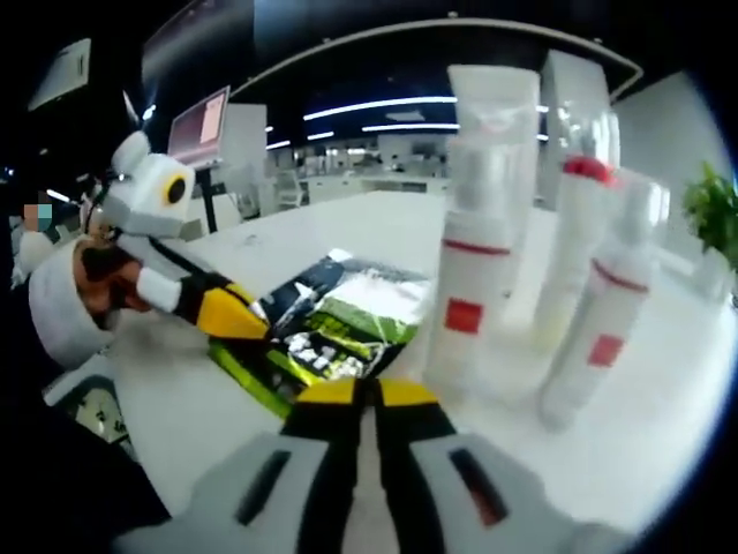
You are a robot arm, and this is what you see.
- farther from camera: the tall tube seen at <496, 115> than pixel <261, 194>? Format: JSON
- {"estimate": false}
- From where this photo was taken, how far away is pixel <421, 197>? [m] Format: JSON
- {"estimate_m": 0.9}
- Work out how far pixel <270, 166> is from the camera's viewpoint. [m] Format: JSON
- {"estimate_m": 3.7}
